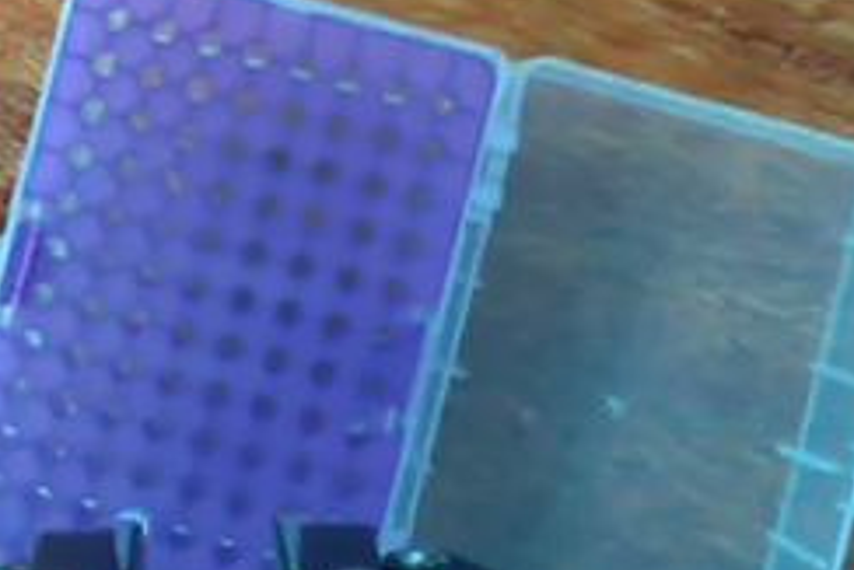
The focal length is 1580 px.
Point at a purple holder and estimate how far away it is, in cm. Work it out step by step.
Pixel: (257, 148)
Edge pixels: (0, 258), (429, 374)
Size in pixels = sqrt((429 - 0)^2 + (374 - 258)^2) = 444 px
Actual size ≈ 8.1 cm
Depth = focal length * actual size / size in pixels = 1580 * 8.1 / 444 = 28.8 cm
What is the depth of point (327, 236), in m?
0.289
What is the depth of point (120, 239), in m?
0.290
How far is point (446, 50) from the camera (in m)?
0.289
